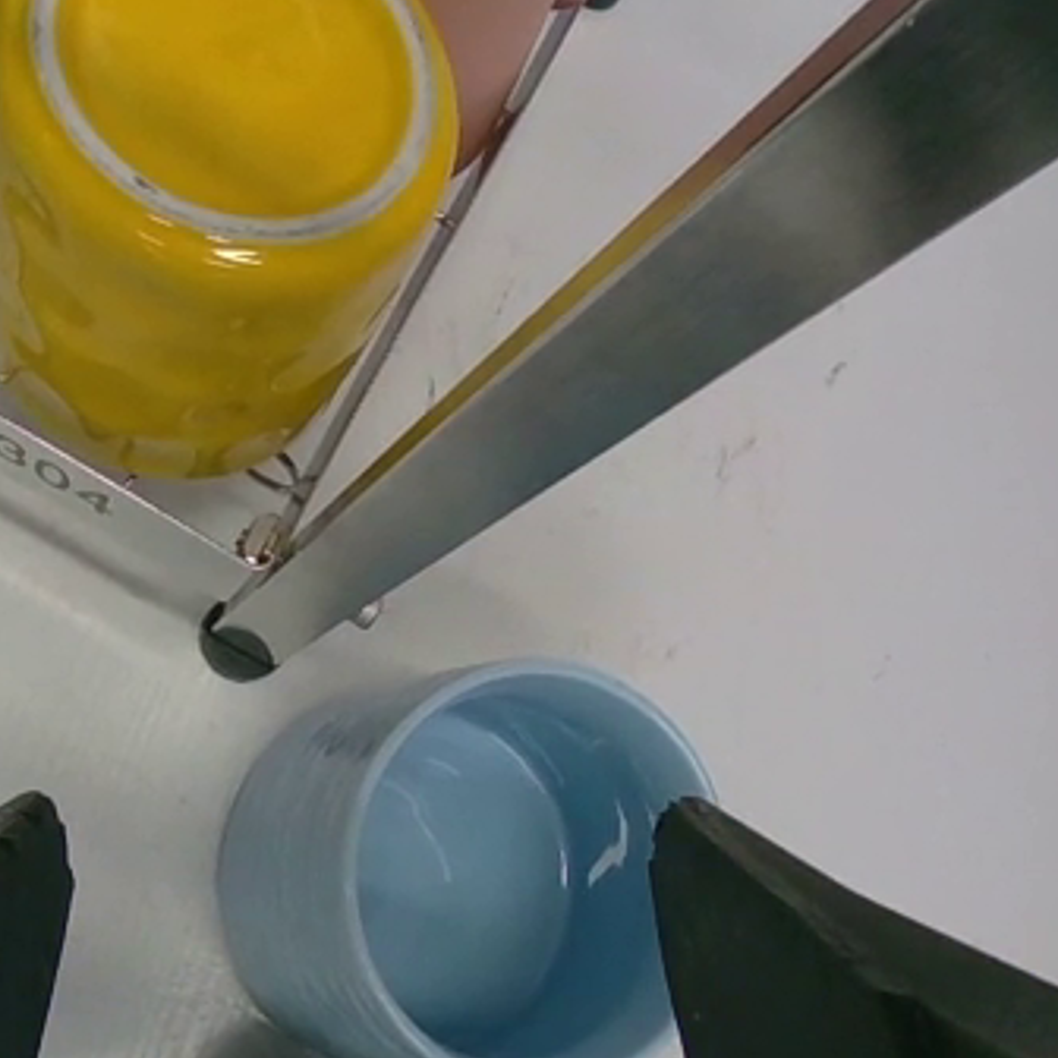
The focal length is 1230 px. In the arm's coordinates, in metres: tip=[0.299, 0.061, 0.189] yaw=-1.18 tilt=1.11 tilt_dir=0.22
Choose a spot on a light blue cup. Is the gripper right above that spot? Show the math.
Light blue cup: at (436, 848)
Spot straight below the gripper: (143, 874)
Gap right in the image ≈ 0.076 m
Gap up in the image ≈ 0.008 m
Image right, in the arm's axes = (cos(yaw), sin(yaw)) = (cos(-1.18), sin(-1.18)) = (0.381, -0.925)
Image up, in the arm's axes = (-sin(yaw), cos(yaw)) = (0.925, 0.381)
Move = gap right × image right + gap up × image up = 0.076 × (0.381, -0.925) + 0.008 × (0.925, 0.381) = (0.036, -0.067) m
Target = tip + move = (0.299, 0.061) + (0.036, -0.067) = (0.335, -0.006) m
Distance to move = √(0.036² + (-0.067)²) = 0.076 m
Lined up (within 0.02 m)? 0.076 ≥ 0.02, so no
